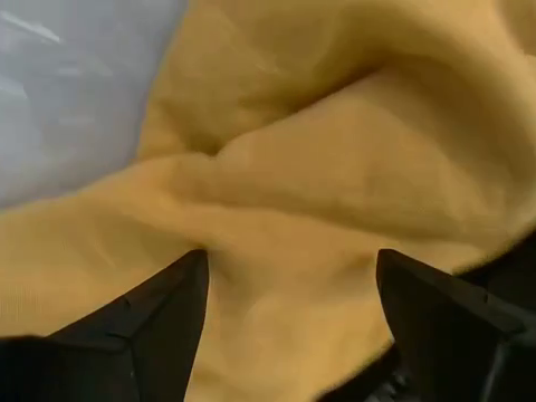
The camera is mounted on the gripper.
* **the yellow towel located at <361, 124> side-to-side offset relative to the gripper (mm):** 20 right
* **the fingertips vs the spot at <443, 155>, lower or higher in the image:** lower
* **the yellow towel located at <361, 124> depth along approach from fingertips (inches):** 0.8
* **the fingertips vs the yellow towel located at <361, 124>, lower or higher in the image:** lower
